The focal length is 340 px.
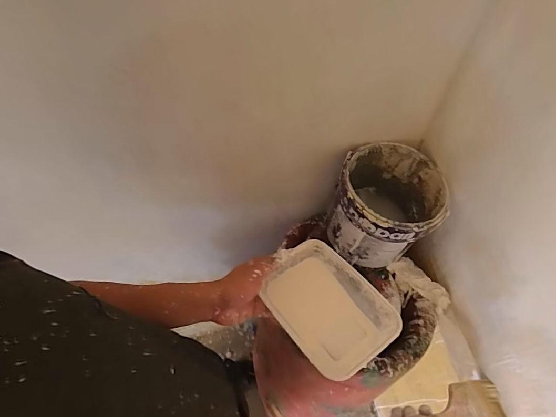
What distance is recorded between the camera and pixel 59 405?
0.664ft

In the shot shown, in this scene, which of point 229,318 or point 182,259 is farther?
point 182,259

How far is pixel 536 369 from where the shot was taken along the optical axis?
47.0 centimetres

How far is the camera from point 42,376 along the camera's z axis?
8.09 inches

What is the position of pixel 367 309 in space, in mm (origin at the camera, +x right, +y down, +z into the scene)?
(119, 134, 450)

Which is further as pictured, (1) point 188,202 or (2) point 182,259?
(2) point 182,259

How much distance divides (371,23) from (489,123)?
215 millimetres

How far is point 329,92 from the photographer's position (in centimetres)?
51.6

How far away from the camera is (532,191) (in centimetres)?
41.5

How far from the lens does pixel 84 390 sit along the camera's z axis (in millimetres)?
221

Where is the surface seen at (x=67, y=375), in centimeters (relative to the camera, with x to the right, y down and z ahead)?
(-13.6, 10.7, 21.8)

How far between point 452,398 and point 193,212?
1.842ft

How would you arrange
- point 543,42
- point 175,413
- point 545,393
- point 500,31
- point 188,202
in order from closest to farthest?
1. point 175,413
2. point 543,42
3. point 500,31
4. point 545,393
5. point 188,202

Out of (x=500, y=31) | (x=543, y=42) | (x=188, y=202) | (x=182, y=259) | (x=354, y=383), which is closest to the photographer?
(x=543, y=42)

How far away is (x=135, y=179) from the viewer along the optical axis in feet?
2.057

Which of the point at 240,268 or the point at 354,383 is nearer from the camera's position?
the point at 240,268

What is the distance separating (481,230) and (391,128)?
21.8 centimetres

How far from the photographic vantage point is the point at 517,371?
504 millimetres

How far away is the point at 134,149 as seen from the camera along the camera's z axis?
577mm

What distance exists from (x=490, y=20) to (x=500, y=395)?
568 millimetres

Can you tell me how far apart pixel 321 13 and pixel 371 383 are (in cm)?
56.7

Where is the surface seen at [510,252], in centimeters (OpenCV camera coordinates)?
(31.9, 6.0, 46.6)

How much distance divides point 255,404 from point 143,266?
0.789m
